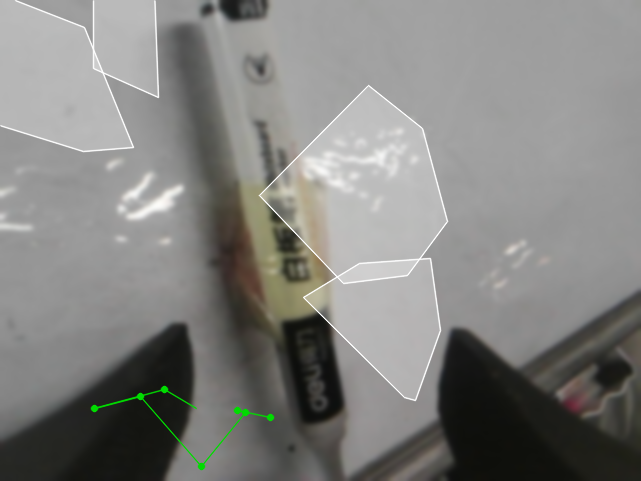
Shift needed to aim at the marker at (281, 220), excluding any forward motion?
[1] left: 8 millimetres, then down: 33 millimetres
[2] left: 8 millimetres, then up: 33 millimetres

[2] left: 8 millimetres, then up: 33 millimetres

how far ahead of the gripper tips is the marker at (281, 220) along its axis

6 millimetres

